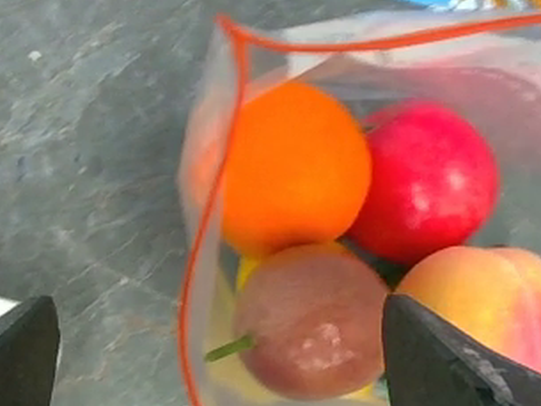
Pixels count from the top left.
the spot at pixel (165, 48) depth estimate (mm): 417
the spot at pixel (463, 167) camera depth (mm): 316
the spot at pixel (9, 371) distance from viewpoint (mm): 113
farther from viewpoint the spot at pixel (369, 229) vs the spot at pixel (531, 227): spot at pixel (531, 227)
the spot at pixel (336, 275) or the spot at pixel (373, 135) farther away: spot at pixel (373, 135)
direct distance the spot at pixel (336, 275)–the spot at pixel (165, 48) (mm): 221
real distance the spot at pixel (369, 229) to the spot at pixel (531, 227) (mm): 164
the spot at pixel (463, 167)–the spot at pixel (373, 135) distance (mm): 43
